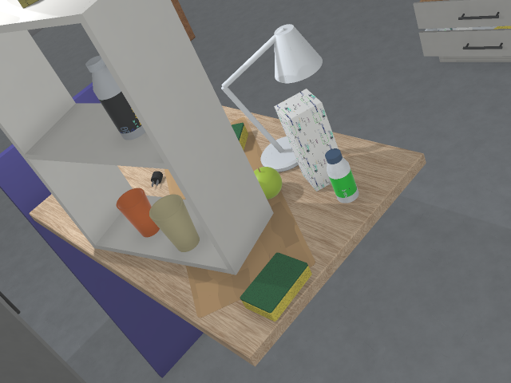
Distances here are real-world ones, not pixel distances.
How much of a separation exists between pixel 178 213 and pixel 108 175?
29.1cm

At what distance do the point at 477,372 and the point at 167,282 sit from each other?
97.7cm

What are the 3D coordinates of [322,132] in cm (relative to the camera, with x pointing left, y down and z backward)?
(-12.8, -11.2, -116.3)

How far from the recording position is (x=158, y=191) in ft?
4.723

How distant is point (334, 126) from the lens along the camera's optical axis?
9.085ft

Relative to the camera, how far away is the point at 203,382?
6.524 ft

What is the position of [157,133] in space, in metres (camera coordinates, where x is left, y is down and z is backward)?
(0.152, -0.090, -0.942)

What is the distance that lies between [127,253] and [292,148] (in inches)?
16.55

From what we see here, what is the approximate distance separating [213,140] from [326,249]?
286 mm

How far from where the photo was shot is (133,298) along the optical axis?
189.2 cm

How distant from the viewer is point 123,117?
1.046 meters

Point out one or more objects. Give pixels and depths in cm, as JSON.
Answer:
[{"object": "box", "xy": [308, 135], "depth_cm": 115.5}, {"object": "bottle", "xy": [341, 176], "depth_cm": 113.4}]

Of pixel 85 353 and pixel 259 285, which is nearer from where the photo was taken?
pixel 259 285

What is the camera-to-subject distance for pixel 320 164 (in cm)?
120.1

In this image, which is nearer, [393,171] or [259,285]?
[259,285]

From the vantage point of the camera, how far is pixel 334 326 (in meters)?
1.963

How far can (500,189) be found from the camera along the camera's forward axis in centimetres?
213.4

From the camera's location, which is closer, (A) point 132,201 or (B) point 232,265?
(B) point 232,265
